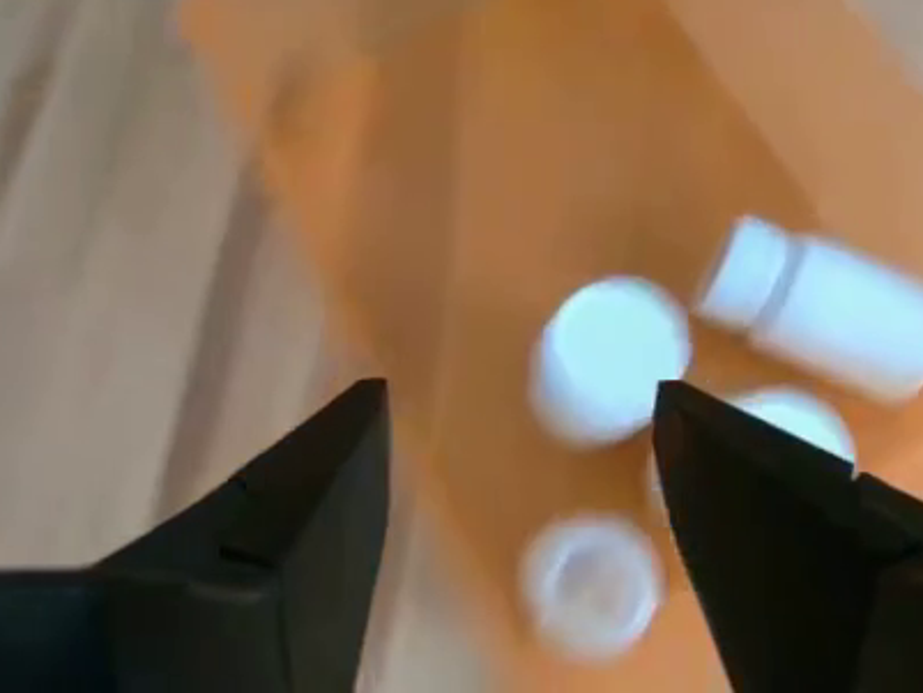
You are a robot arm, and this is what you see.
### How far forward along the gripper's pointing direction does the white cap @ (x=590, y=567) sit relative to the gripper's fingertips? No need to be exact.
Estimated 6 cm.

### In the wrist cam, what up/down offset separates the end effector's pointing axis from the white cap @ (x=590, y=567)? No need to be exact.
Move 8 cm down.

### If I wanted my jaws lined up with the white cap @ (x=590, y=567), how far would I slide sideways? No need to be exact.
Approximately 2 cm right.

